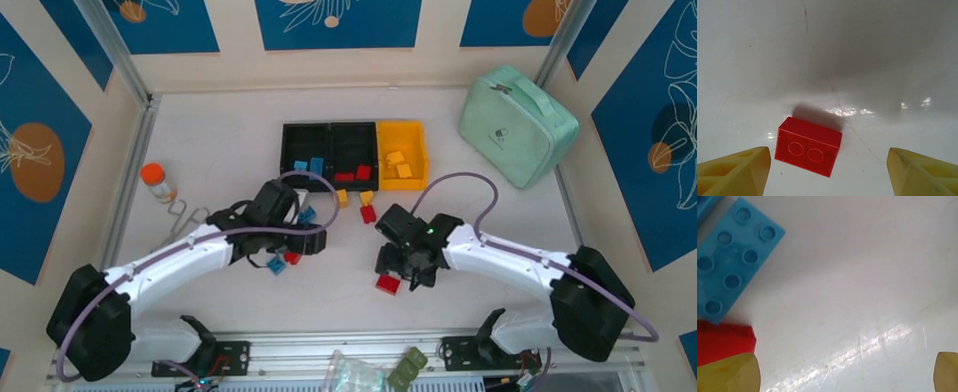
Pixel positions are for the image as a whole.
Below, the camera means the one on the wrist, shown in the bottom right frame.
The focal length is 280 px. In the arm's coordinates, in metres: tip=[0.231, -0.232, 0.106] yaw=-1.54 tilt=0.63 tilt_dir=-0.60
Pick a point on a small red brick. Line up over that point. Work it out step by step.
Small red brick: pixel (719, 342)
Where the gripper would land: (790, 325)
Error right in the image ≈ -0.041 m
Error up in the image ≈ 0.000 m
Image right, in the arm's axes = (cos(yaw), sin(yaw)) = (cos(-1.54), sin(-1.54)) = (0.031, -1.000)
Image up, in the arm's axes = (-sin(yaw), cos(yaw)) = (1.000, 0.031)
Move = error right × image right + error up × image up = -0.041 × (0.031, -1.000) + 0.000 × (1.000, 0.031) = (-0.001, 0.041) m
Goal = tip + move = (0.231, -0.232) + (-0.001, 0.041) = (0.230, -0.191) m
Length of the move = √((-0.001)² + 0.041²) = 0.041 m
Already lined up (within 0.02 m)? 0.041 ≥ 0.02, so no
